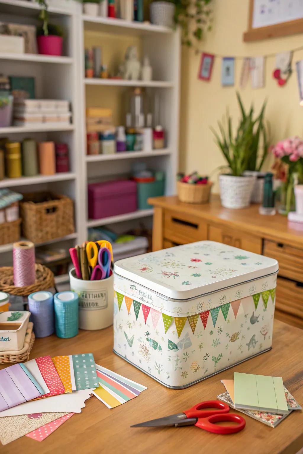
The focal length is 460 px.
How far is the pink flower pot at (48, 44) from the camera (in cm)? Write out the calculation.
Edges: (37, 45), (62, 45)
Actual span parallel to the image plane ≈ 14.8 cm
Apparent span = 62 - 37 = 25 px
Depth = focal length · actual span / apparent span = 460 · 14.8 / 25 = 272.3 cm
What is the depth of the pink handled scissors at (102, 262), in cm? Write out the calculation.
Edges: (106, 247), (94, 280)
Actual span parallel to the image plane ≈ 9.9 cm
Apparent span = √((106 - 94)² + (280 - 247)²) = 35 px
Depth = focal length · actual span / apparent span = 460 · 9.9 / 35 = 130.1 cm
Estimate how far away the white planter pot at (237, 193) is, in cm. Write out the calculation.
Edges: (219, 186), (254, 186)
Actual span parallel to the image plane ≈ 19.7 cm
Apparent span = 254 - 219 = 35 px
Depth = focal length · actual span / apparent span = 460 · 19.7 / 35 = 258.9 cm
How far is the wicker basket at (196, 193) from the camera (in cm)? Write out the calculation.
Edges: (177, 192), (210, 192)
Actual span parallel to the image plane ≈ 19.7 cm
Apparent span = 210 - 177 = 33 px
Depth = focal length · actual span / apparent span = 460 · 19.7 / 33 = 274.6 cm
